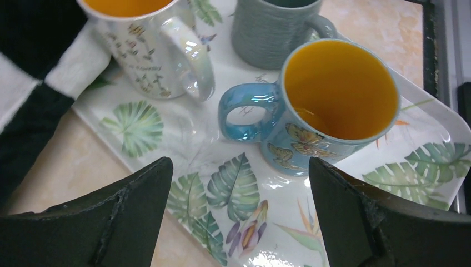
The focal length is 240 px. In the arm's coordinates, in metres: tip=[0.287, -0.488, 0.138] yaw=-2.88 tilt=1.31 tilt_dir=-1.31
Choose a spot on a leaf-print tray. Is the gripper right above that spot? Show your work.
Leaf-print tray: at (242, 207)
Going straight down, the gripper lands at: (236, 197)
Error right in the image ≈ 0.007 m
Error up in the image ≈ -0.010 m
Image right, in the arm's axes = (cos(yaw), sin(yaw)) = (cos(-2.88), sin(-2.88)) = (-0.966, -0.259)
Image up, in the arm's axes = (-sin(yaw), cos(yaw)) = (0.259, -0.966)
Move = error right * image right + error up * image up = 0.007 * (-0.966, -0.259) + (-0.010) * (0.259, -0.966) = (-0.009, 0.008) m
New position = tip + move = (0.287, -0.488) + (-0.009, 0.008) = (0.278, -0.480) m
Length of the move = sqrt((-0.009)^2 + 0.008^2) = 0.012 m
Lined up (within 0.02 m)? 0.012 < 0.02, so yes
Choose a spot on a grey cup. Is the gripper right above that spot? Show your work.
Grey cup: at (275, 23)
Going straight down, the gripper lands at: (236, 197)
Error right in the image ≈ 0.037 m
Error up in the image ≈ 0.160 m
Image right, in the arm's axes = (cos(yaw), sin(yaw)) = (cos(-2.88), sin(-2.88)) = (-0.966, -0.259)
Image up, in the arm's axes = (-sin(yaw), cos(yaw)) = (0.259, -0.966)
Move = error right * image right + error up * image up = 0.037 * (-0.966, -0.259) + 0.160 * (0.259, -0.966) = (0.006, -0.164) m
New position = tip + move = (0.287, -0.488) + (0.006, -0.164) = (0.293, -0.652) m
Length of the move = sqrt(0.006^2 + (-0.164)^2) = 0.164 m
Lined up (within 0.02 m)? 0.164 >= 0.02, so no
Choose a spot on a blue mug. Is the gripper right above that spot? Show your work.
Blue mug: at (331, 102)
Going straight down, the gripper lands at: (236, 197)
Error right in the image ≈ 0.092 m
Error up in the image ≈ 0.084 m
Image right, in the arm's axes = (cos(yaw), sin(yaw)) = (cos(-2.88), sin(-2.88)) = (-0.966, -0.259)
Image up, in the arm's axes = (-sin(yaw), cos(yaw)) = (0.259, -0.966)
Move = error right * image right + error up * image up = 0.092 * (-0.966, -0.259) + 0.084 * (0.259, -0.966) = (-0.067, -0.105) m
New position = tip + move = (0.287, -0.488) + (-0.067, -0.105) = (0.220, -0.593) m
Length of the move = sqrt((-0.067)^2 + (-0.105)^2) = 0.125 m
Lined up (within 0.02 m)? 0.125 >= 0.02, so no
